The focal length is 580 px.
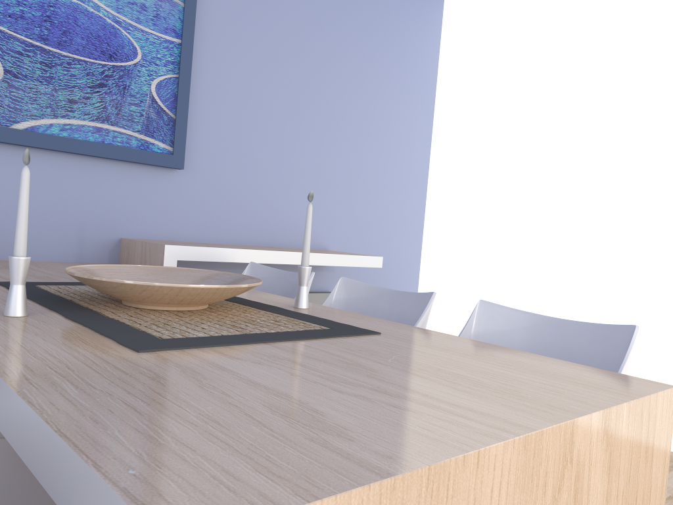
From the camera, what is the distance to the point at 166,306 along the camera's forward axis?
1417 millimetres

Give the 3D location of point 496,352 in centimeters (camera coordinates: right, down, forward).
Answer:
(35, 22, 126)

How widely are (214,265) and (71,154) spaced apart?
2.91 feet

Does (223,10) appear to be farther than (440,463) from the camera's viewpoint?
Yes

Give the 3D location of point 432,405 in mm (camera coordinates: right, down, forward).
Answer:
(133, 212, 810)

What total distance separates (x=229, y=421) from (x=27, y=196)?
31.5 inches

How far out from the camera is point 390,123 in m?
3.86

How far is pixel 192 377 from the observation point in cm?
85

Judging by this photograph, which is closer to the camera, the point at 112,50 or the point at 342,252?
the point at 112,50

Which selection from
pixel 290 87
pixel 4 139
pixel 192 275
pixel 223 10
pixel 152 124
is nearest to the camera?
pixel 192 275

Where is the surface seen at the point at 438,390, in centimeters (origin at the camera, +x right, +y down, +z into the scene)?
(16, 21, 89)

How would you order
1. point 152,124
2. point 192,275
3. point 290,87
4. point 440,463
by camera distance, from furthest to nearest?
point 290,87 > point 152,124 > point 192,275 > point 440,463

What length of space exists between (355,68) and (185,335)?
9.29 feet

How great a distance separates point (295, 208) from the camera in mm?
3394

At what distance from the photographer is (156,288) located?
1300mm

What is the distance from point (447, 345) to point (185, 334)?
0.57m

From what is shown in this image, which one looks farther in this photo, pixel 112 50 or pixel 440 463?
pixel 112 50

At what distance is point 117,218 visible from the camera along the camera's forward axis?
2708mm

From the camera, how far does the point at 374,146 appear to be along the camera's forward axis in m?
3.79

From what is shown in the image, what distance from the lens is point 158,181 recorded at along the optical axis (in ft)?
9.27

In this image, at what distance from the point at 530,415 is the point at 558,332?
81 cm

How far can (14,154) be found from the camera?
240cm

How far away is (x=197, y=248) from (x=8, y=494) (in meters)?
1.65
